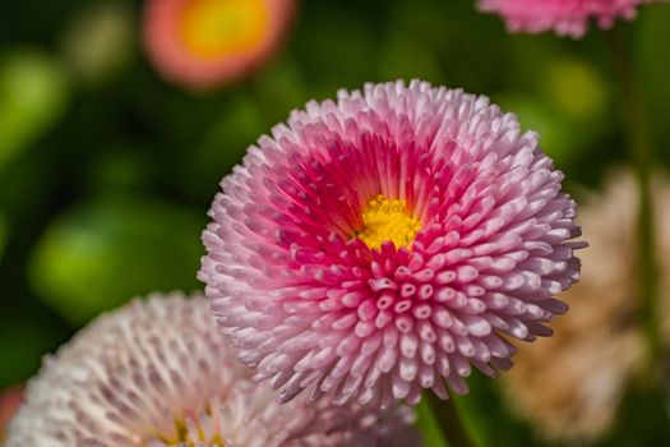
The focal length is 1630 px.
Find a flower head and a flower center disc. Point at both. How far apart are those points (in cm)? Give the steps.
Flower head: pixel (388, 244), depth ~ 17.1 cm
Flower center disc: pixel (388, 224), depth ~ 18.2 cm
Difference across the image ~ 0.2 cm
Depth difference = 18.2 - 17.1 = 1.1 cm
Total distance = sqrt(difference across the image**2 + depth difference**2) = sqrt(0.2**2 + 1.1**2) = 1.1 cm
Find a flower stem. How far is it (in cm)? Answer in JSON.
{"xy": [646, 199], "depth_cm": 23.0}
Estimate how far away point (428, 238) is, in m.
0.173
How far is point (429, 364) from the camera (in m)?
0.166
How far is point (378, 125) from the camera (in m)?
0.179
